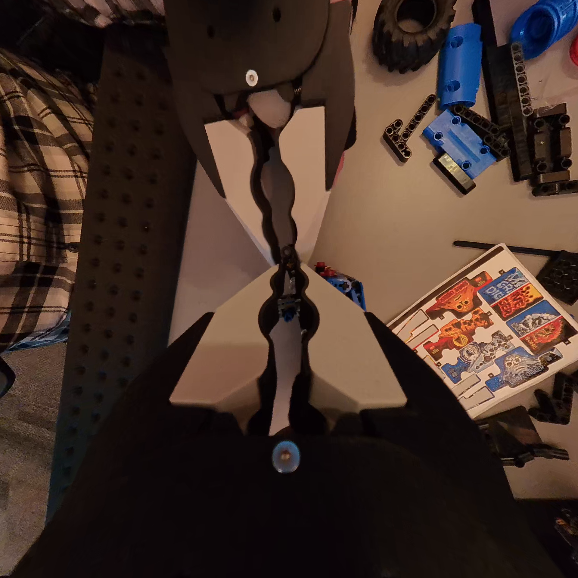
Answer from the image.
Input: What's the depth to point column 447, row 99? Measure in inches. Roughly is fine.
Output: 7 in
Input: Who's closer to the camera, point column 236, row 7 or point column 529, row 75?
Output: Point column 236, row 7
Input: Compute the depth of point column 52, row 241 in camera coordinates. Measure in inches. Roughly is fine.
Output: 9 in
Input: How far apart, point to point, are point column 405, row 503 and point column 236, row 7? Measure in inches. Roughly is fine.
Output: 7 in
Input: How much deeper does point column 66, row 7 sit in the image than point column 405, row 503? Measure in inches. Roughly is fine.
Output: 7 in
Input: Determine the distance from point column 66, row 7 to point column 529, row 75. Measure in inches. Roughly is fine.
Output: 15 in
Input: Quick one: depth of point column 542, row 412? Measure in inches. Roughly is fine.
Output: 8 in
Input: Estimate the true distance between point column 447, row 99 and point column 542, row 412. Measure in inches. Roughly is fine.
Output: 10 in
